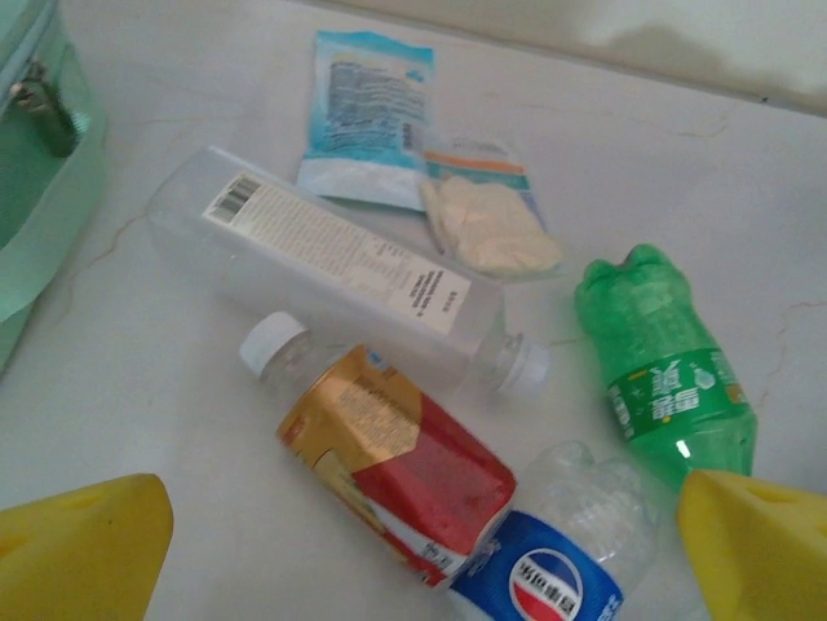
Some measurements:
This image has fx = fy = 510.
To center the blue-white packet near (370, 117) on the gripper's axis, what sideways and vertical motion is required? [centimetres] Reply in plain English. To center the blue-white packet near (370, 117) on the tool axis, the gripper moves 3.4 centimetres to the left and 4.1 centimetres up.
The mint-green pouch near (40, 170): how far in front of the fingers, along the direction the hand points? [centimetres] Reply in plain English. Along the gripper's pointing direction, the mint-green pouch near (40, 170) lies ahead of the fingertips by 16.3 centimetres.
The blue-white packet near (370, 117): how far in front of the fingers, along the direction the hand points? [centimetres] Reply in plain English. Along the gripper's pointing direction, the blue-white packet near (370, 117) lies ahead of the fingertips by 29.7 centimetres.
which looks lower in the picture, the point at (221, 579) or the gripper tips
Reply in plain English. The point at (221, 579) is lower in the picture.
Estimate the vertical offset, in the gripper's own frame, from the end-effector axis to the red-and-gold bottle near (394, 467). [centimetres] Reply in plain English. The gripper's vertical error to the red-and-gold bottle near (394, 467), expressed in its own frame, is 6.7 centimetres down.
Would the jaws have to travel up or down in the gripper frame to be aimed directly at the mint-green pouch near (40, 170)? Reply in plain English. In the gripper frame, the vertical direction toward the mint-green pouch near (40, 170) is up.
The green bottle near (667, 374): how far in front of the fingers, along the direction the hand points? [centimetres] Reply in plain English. Along the gripper's pointing direction, the green bottle near (667, 374) lies ahead of the fingertips by 13.8 centimetres.
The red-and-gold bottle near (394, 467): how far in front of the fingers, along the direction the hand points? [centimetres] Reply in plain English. Along the gripper's pointing direction, the red-and-gold bottle near (394, 467) lies ahead of the fingertips by 8.0 centimetres.
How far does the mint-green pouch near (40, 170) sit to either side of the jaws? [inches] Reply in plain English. Taken left-right from the claw, the mint-green pouch near (40, 170) is located 6.8 inches to the left.
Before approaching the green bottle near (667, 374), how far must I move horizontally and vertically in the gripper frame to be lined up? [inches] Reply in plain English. To center the green bottle near (667, 374) on the tool axis, the gripper moves 4.7 inches to the right and 2.4 inches down.
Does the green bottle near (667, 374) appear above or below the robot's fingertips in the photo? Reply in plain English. The green bottle near (667, 374) appears above the robot's fingertips in the photo.
